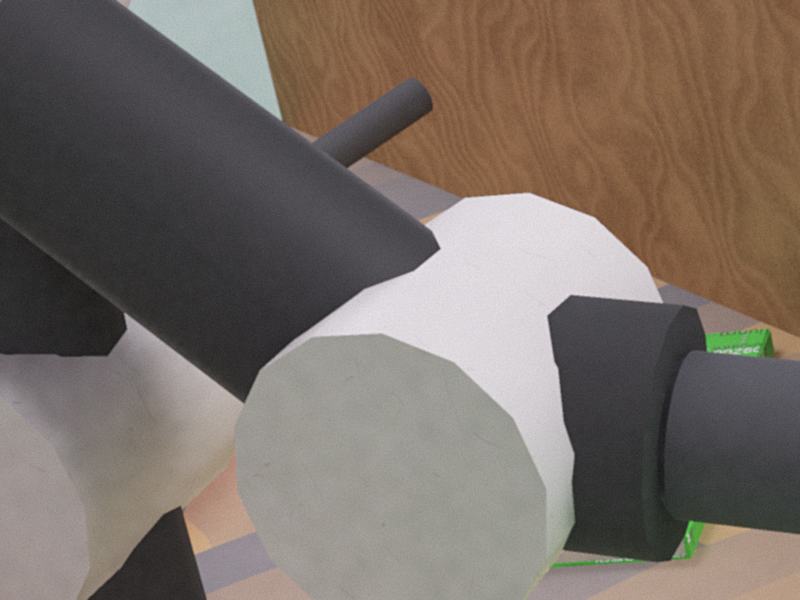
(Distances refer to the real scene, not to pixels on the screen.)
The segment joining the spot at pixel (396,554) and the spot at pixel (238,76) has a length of 270 centimetres.
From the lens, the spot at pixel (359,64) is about 167 centimetres away.
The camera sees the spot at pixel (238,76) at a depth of 345 centimetres.
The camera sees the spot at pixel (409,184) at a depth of 164 centimetres.
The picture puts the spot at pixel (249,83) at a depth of 345 centimetres.
